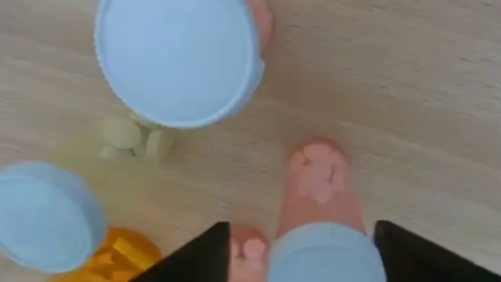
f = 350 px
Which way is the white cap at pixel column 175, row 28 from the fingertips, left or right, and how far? I'd say 0.9 inches left.
